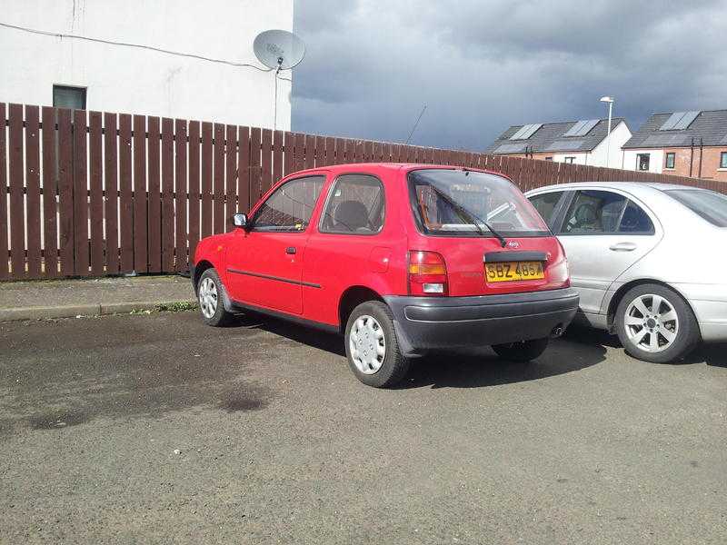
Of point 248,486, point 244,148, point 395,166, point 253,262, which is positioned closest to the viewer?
point 248,486

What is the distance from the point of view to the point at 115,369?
17.1 feet

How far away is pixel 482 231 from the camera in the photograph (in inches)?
190

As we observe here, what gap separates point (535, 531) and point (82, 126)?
8.01 metres

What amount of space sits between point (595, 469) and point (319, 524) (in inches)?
59.5

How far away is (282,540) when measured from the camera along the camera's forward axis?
268 cm

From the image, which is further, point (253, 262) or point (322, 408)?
point (253, 262)

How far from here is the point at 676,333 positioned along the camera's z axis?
18.1ft

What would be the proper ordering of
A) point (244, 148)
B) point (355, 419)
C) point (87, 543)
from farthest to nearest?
point (244, 148) > point (355, 419) > point (87, 543)

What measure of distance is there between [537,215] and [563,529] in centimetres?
304

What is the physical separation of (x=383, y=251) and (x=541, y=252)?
4.07 ft

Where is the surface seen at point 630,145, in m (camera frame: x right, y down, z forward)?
(25.12, -11.94, 64.12)

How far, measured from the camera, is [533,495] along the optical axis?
314cm

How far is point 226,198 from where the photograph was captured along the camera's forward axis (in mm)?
9992

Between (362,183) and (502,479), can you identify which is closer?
(502,479)

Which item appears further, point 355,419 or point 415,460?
point 355,419

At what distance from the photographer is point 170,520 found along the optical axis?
2.84 m

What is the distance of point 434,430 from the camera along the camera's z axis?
399cm

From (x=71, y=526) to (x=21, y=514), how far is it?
0.26 m

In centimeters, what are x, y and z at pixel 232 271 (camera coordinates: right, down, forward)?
(-125, -1, 646)

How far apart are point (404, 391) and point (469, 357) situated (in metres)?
1.29

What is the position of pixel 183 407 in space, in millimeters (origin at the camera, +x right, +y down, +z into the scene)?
(-1144, 855, 4316)

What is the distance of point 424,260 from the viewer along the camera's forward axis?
178 inches
